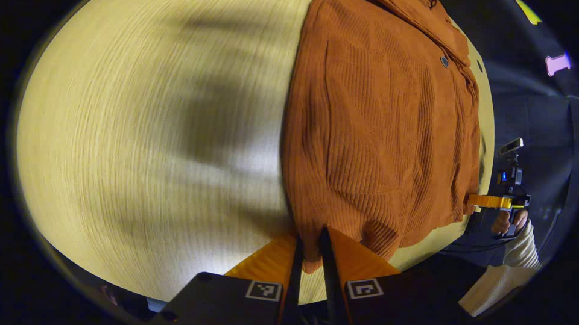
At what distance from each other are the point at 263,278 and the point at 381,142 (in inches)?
5.17

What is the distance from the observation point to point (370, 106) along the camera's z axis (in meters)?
0.131

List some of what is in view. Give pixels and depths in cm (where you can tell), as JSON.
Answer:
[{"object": "shirt", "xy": [384, 113], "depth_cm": 13.7}, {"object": "pale yellow wooden table", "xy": [155, 113], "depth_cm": 8.9}, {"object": "button", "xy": [444, 60]}]

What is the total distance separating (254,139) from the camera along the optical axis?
113 millimetres

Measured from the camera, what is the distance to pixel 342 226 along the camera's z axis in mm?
134

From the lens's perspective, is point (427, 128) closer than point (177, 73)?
No

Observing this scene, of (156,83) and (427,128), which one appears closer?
(156,83)

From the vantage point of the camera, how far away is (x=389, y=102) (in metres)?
0.139

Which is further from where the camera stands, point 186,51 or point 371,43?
point 371,43

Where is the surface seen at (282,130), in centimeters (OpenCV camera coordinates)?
(-0.5, -2.3, 11.9)

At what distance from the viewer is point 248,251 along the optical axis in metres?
0.125

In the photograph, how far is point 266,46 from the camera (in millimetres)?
102

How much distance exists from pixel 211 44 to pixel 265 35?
1.38 inches

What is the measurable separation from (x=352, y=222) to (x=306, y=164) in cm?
6.6

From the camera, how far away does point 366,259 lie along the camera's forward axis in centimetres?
8.8

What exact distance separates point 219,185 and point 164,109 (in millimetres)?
61

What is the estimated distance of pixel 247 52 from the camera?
9.9 cm

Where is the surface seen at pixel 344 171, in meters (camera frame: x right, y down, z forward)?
(0.036, 0.007, 0.122)
